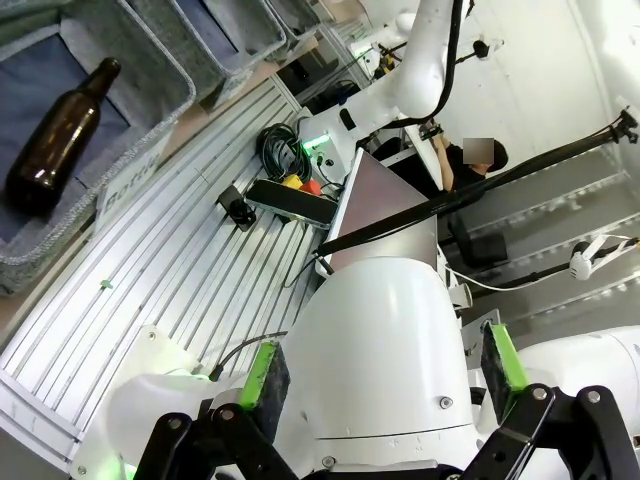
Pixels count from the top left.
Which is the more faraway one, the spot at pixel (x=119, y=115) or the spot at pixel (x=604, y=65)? the spot at pixel (x=604, y=65)
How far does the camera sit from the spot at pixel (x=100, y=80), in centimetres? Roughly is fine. approximately 30 cm
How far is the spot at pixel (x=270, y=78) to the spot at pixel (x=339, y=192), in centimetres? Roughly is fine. approximately 38 cm
